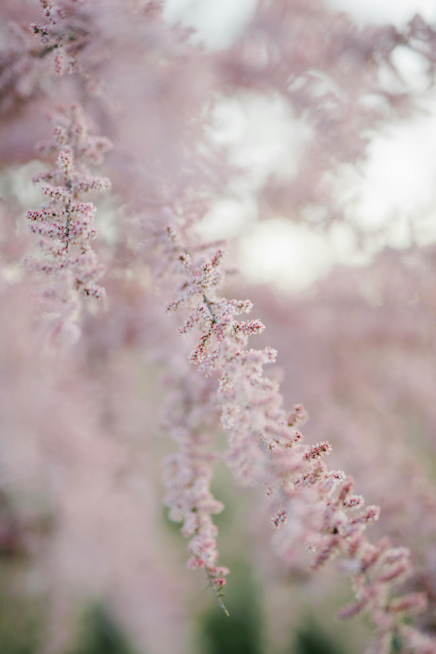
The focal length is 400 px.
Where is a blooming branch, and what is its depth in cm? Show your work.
Pixel: (70, 212)
Opposite edges: (64, 318), (76, 104)
Size in the image = √((76 − 64)² + (318 − 104)²) = 214 px
Real size ≈ 14.4 cm
Distance from the camera = focal length × real size ÷ size in the image = 400 × 14.4 ÷ 214 = 26.9 cm
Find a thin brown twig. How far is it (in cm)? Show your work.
Pixel: (216, 593)
Opposite edges: (204, 567), (227, 617)
Size in the image = √((227 − 204)² + (617 − 567)²) = 55 px
Real size ≈ 3.5 cm
Distance from the camera = focal length × real size ÷ size in the image = 400 × 3.5 ÷ 55 = 25.5 cm
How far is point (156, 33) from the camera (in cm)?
38.1
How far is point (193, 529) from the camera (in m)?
0.329
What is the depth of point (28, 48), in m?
0.360
